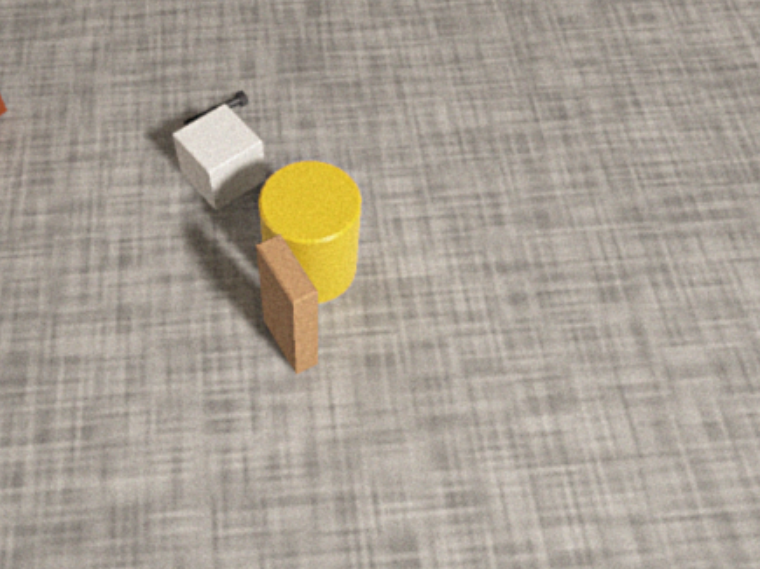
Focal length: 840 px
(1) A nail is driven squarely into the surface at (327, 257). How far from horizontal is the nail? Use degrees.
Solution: Approx. 0 degrees
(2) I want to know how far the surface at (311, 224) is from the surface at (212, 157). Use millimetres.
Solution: Approx. 62 millimeters
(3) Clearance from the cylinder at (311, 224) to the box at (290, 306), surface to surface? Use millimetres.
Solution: Approx. 5 millimeters
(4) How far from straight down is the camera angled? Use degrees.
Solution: Approx. 31 degrees
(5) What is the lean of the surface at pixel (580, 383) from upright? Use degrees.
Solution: Approx. 90 degrees
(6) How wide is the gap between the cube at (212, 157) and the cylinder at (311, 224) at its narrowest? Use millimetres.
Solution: Approx. 27 millimeters
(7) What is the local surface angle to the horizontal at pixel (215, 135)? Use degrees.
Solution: Approx. 0 degrees
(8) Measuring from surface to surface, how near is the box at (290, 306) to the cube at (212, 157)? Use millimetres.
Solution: Approx. 55 millimeters
